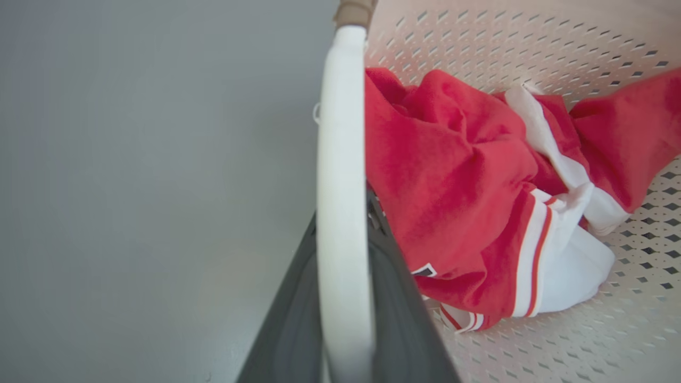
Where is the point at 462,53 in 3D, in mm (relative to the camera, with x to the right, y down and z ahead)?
(92, -97, 192)

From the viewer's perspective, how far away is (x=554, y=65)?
0.655ft

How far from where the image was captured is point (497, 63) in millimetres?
201

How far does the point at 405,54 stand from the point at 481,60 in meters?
0.07

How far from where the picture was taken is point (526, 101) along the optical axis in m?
0.21

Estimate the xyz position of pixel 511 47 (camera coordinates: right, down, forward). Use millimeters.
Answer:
(129, -103, 190)

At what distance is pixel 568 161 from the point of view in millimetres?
194

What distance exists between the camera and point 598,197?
0.20m

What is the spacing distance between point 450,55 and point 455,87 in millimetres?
73

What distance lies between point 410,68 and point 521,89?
0.10m

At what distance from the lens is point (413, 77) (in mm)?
194

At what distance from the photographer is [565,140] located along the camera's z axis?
0.671ft

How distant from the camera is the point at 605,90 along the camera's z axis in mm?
202

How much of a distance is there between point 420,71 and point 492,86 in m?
0.07

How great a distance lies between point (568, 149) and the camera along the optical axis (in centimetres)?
20.4

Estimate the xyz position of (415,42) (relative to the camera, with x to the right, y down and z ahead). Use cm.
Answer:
(5.2, -9.7, 17.7)
